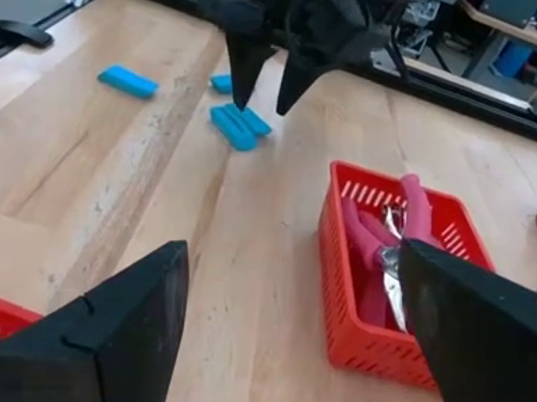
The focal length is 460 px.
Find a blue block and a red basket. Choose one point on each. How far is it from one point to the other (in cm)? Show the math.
Blue block: pixel (127, 80), depth ≈ 43.6 cm
Red basket: pixel (374, 350), depth ≈ 24.4 cm
Difference in the image plane ≈ 26.3 cm
Depth difference = 43.6 - 24.4 = 19.2 cm
Straight-line distance = √(difference in the image plane² + depth difference²) = √(26.3² + 19.2²) = 32.6 cm
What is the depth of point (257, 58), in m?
0.392
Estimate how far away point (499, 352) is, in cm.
7.0
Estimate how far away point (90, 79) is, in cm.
43.6
